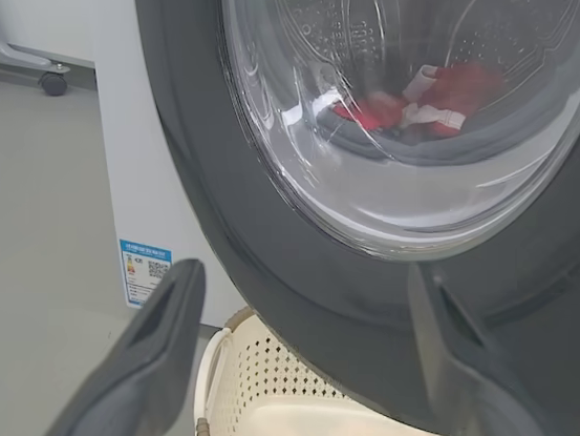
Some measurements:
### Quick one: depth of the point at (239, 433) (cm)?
That's 51.4 centimetres.

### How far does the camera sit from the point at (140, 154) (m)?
I'd say 0.494 metres.

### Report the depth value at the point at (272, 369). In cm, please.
Depth: 53.9 centimetres.

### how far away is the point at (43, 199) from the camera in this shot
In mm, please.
About 874 millimetres.

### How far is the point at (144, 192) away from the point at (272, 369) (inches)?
About 8.9 inches.

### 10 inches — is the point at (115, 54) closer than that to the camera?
no

